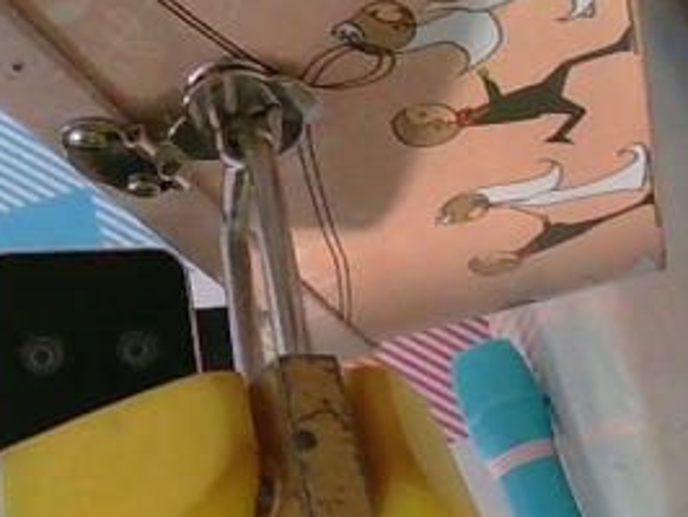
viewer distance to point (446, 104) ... 6.0 inches
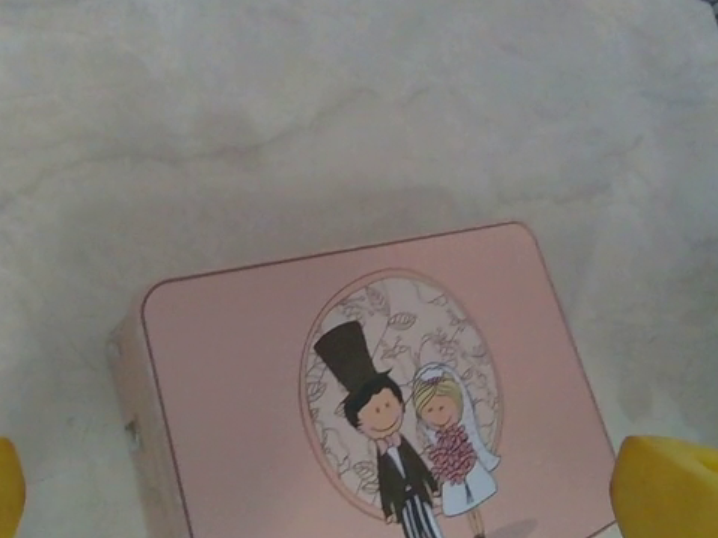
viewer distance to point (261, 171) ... 14.9 inches
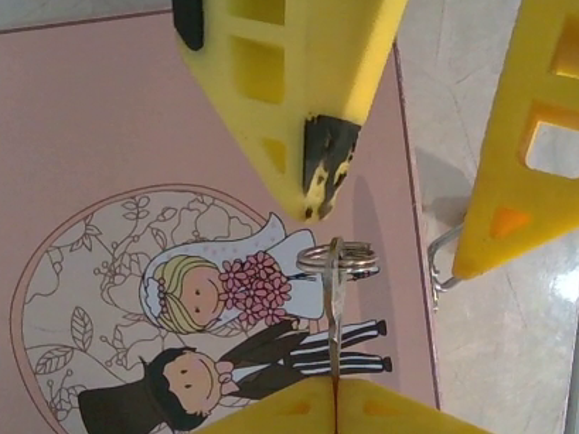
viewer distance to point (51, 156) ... 8.4 inches
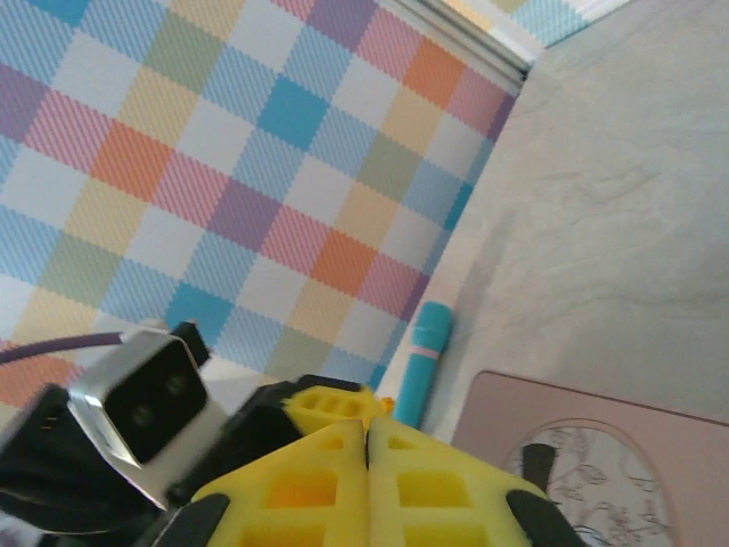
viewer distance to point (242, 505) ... 2.4 inches
